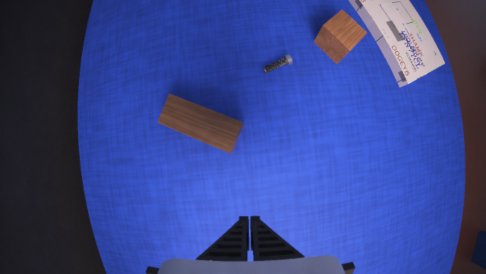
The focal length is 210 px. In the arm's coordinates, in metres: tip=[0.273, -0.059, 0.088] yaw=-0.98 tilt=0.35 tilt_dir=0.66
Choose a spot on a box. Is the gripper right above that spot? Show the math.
Box: pixel (400, 37)
Going straight down, the gripper lands at: (251, 194)
Offset right in the picture ≈ 0.246 m
Offset up in the picture ≈ 0.225 m
Picture right, in the arm's axes = (cos(yaw), sin(yaw)) = (cos(-0.98), sin(-0.98)) = (0.557, -0.830)
Picture up, in the arm's axes = (-sin(yaw), cos(yaw)) = (0.830, 0.557)
Move = offset right × picture right + offset up × picture up = 0.246 × (0.557, -0.830) + 0.225 × (0.830, 0.557) = (0.324, -0.079) m
Target = tip + move = (0.273, -0.059) + (0.324, -0.079) = (0.597, -0.138) m
Distance to move = √(0.324² + (-0.079)²) = 0.333 m
Lined up (within 0.02 m)? 0.333 ≥ 0.02, so no
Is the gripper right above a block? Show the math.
Block: pixel (200, 123)
Going straight down, the gripper lands at: (251, 194)
Offset right in the picture ≈ -0.057 m
Offset up in the picture ≈ 0.090 m
Picture right, in the arm's axes = (cos(yaw), sin(yaw)) = (cos(-0.98), sin(-0.98)) = (0.557, -0.830)
Picture up, in the arm's axes = (-sin(yaw), cos(yaw)) = (0.830, 0.557)
Move = offset right × picture right + offset up × picture up = -0.057 × (0.557, -0.830) + 0.090 × (0.830, 0.557) = (0.043, 0.097) m
Target = tip + move = (0.273, -0.059) + (0.043, 0.097) = (0.316, 0.038) m
Distance to move = √(0.043² + 0.097²) = 0.106 m
Lined up (within 0.02 m)? 0.106 ≥ 0.02, so no
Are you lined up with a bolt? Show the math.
Bolt: pixel (279, 63)
Going straight down, the gripper lands at: (251, 194)
Offset right in the picture ≈ 0.040 m
Offset up in the picture ≈ 0.168 m
Picture right, in the arm's axes = (cos(yaw), sin(yaw)) = (cos(-0.98), sin(-0.98)) = (0.557, -0.830)
Picture up, in the arm's axes = (-sin(yaw), cos(yaw)) = (0.830, 0.557)
Move = offset right × picture right + offset up × picture up = 0.040 × (0.557, -0.830) + 0.168 × (0.830, 0.557) = (0.162, 0.060) m
Target = tip + move = (0.273, -0.059) + (0.162, 0.060) = (0.435, 0.001) m
Distance to move = √(0.162² + 0.060²) = 0.173 m
Lined up (within 0.02 m)? 0.173 ≥ 0.02, so no
